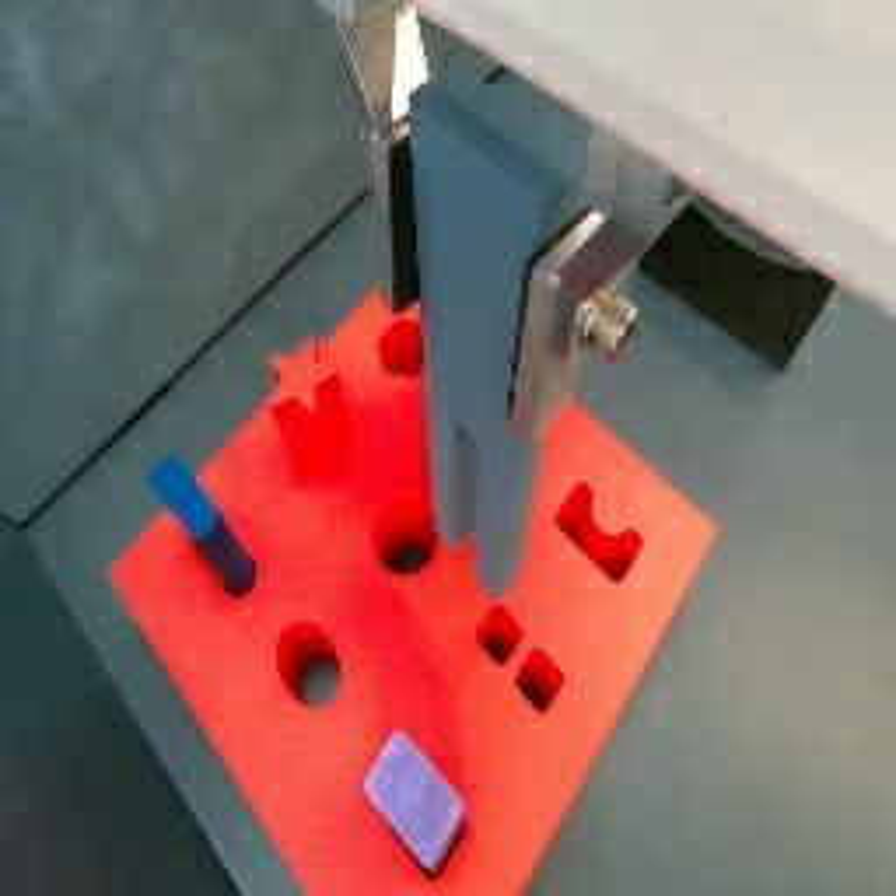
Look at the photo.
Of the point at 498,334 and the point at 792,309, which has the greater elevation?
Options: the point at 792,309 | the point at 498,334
the point at 498,334
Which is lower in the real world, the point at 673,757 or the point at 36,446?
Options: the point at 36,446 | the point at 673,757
the point at 673,757
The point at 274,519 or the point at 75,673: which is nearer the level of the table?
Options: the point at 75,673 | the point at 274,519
the point at 75,673
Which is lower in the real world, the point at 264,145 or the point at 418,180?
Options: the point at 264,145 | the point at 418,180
the point at 264,145
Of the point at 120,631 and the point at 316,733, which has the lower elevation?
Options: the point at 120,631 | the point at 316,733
the point at 120,631
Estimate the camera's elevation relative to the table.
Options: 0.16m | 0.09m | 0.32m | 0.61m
0.32m
